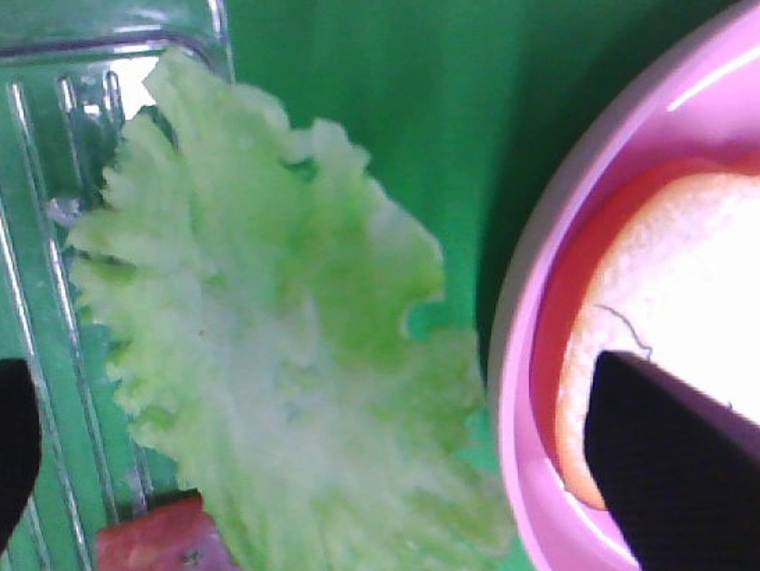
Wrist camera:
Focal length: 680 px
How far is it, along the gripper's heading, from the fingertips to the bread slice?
approximately 4.8 cm

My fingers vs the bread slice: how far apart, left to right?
8.8 cm right

